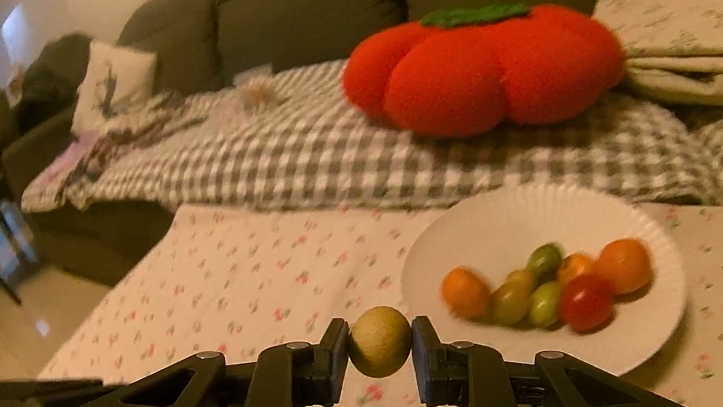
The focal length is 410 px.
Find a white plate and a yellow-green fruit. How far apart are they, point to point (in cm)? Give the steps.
White plate: at (492, 222), depth ≈ 34.3 cm
Yellow-green fruit: at (379, 342), depth ≈ 12.6 cm
Difference across the image ≈ 10.3 cm
Depth difference = 34.3 - 12.6 = 21.7 cm
Straight-line distance = sqrt(difference across the image^2 + depth difference^2) = sqrt(10.3^2 + 21.7^2) = 24.0 cm
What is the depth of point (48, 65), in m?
1.13
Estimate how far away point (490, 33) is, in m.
0.39
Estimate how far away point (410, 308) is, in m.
0.27
